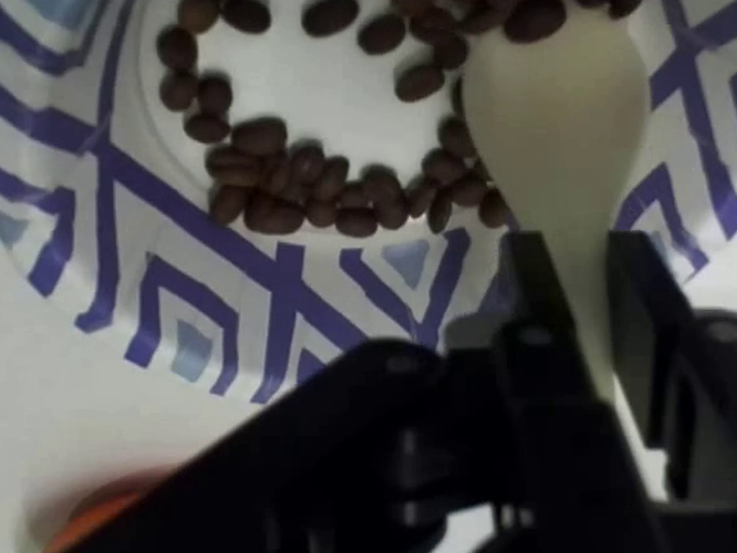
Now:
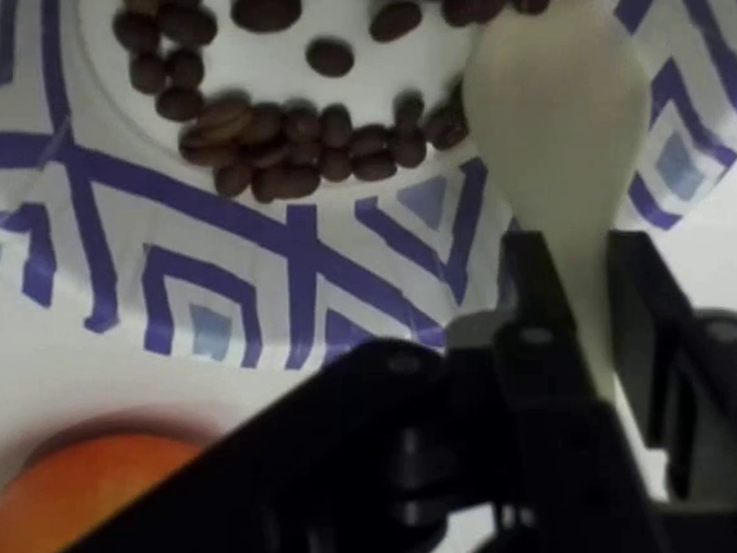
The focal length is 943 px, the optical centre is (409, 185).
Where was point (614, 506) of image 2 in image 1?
on the gripper
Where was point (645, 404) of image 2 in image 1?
on the gripper
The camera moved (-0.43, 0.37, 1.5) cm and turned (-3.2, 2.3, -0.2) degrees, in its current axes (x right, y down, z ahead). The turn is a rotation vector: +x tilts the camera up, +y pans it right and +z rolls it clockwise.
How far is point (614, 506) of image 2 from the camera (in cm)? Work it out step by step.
Same point in image 1: it moves with the camera, so can't triangulate
Depth by eye ~ 8.8 cm
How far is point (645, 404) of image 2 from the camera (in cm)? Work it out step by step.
Same point in image 1: it moves with the camera, so can't triangulate
Depth by eye ~ 14.2 cm
